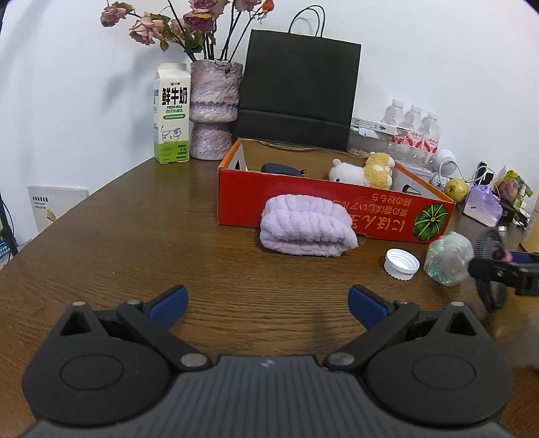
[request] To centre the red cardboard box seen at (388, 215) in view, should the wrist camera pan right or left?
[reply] Right.
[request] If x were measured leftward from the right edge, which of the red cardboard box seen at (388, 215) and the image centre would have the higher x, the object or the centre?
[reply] The centre.
